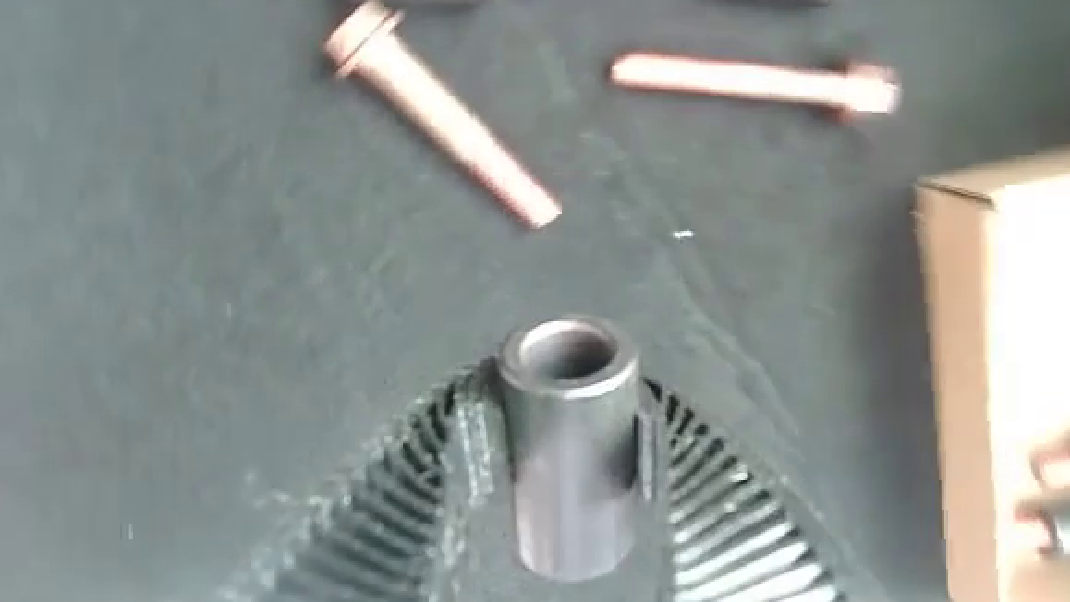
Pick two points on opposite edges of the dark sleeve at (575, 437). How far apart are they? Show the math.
Real size ≈ 4.1 cm
Endpoints: (563, 319), (591, 578)
Apparent size = √((591 - 563)² + (578 - 319)²) = 261 px
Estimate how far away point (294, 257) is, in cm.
23.2
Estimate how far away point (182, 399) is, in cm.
23.8
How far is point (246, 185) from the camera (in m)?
0.224
